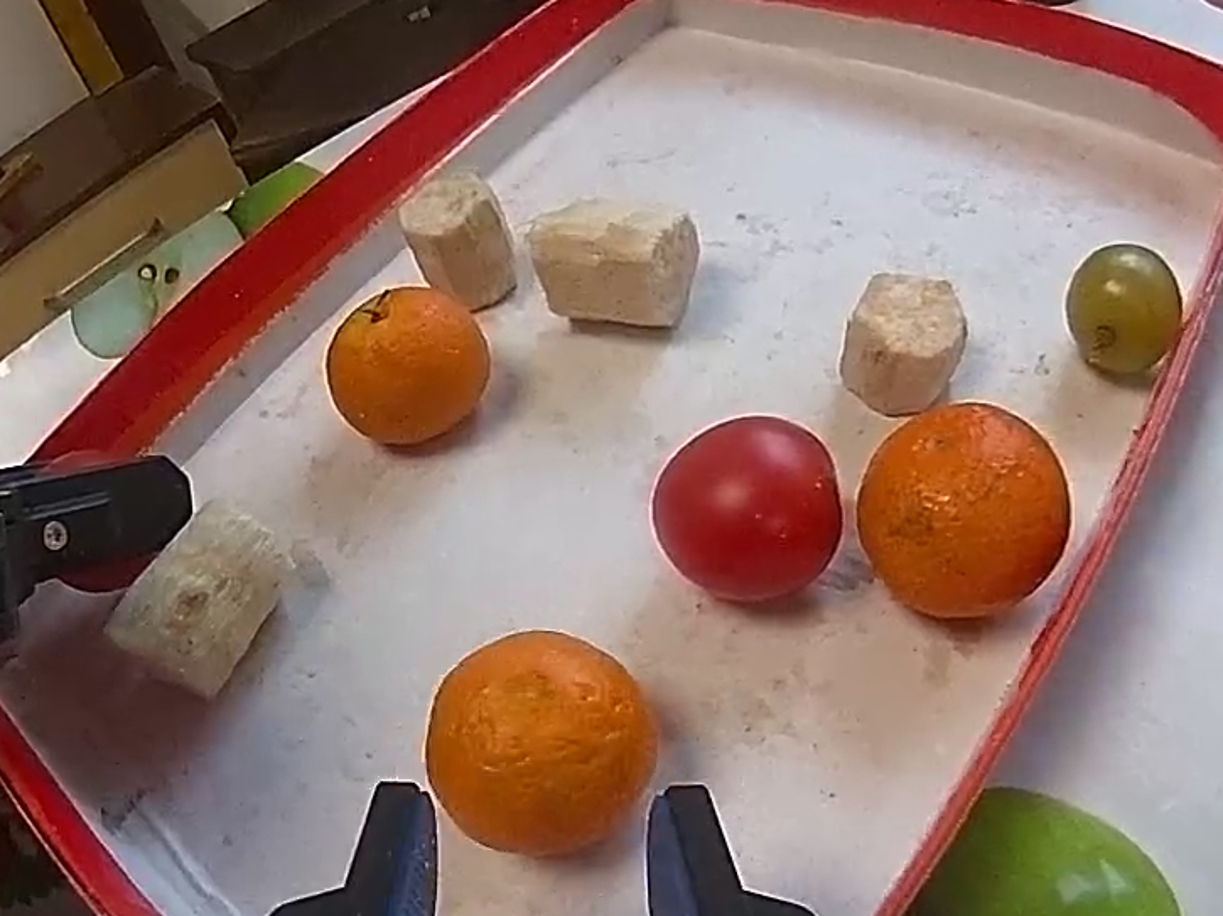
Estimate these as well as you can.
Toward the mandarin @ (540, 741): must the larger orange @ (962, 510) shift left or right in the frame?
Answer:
left
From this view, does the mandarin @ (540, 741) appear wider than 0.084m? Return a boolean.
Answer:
False
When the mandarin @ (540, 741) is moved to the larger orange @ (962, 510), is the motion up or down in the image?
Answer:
up
